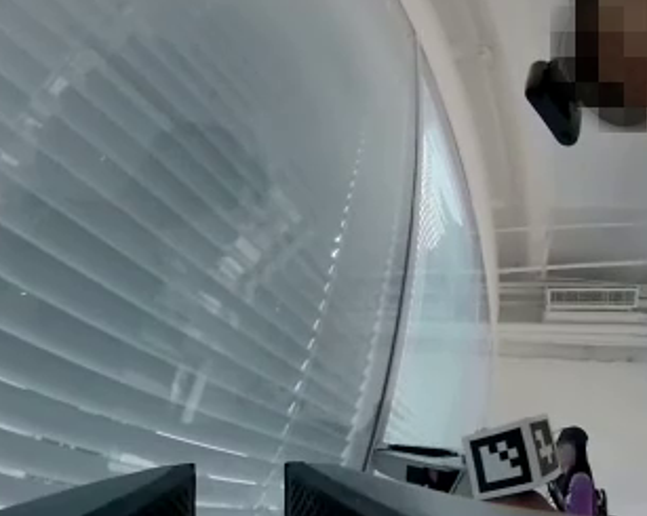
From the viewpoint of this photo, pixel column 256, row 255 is 24.7 centimeters away.
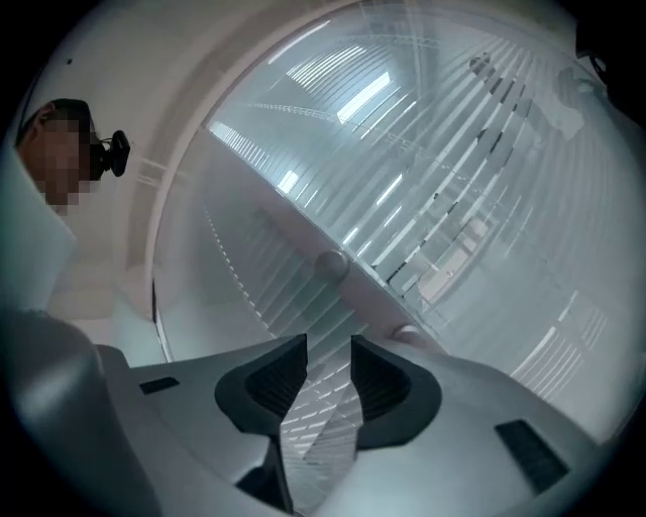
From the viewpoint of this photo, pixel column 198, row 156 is 42.5 centimeters away.
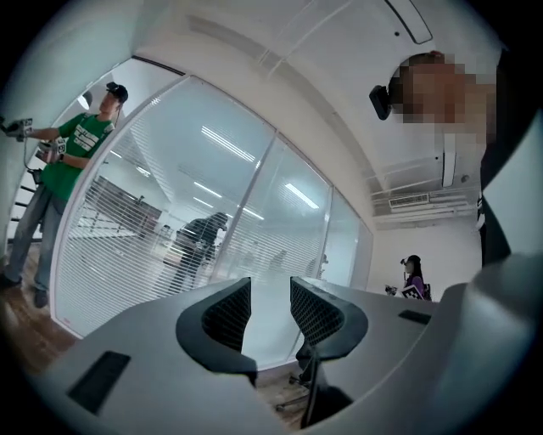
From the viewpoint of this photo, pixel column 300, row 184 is 121.0 centimeters away.
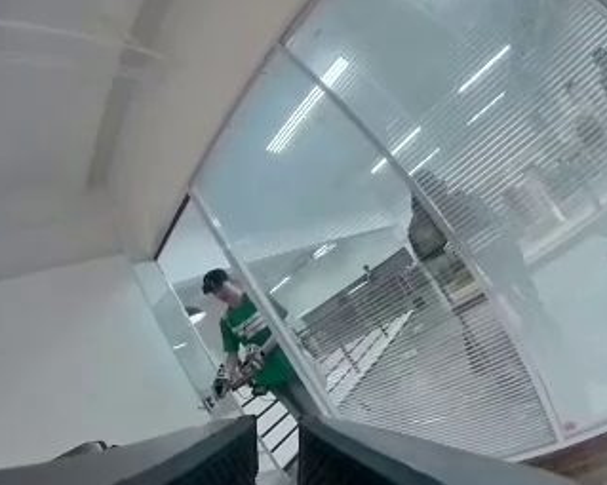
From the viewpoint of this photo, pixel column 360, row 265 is 122.6 centimeters away.
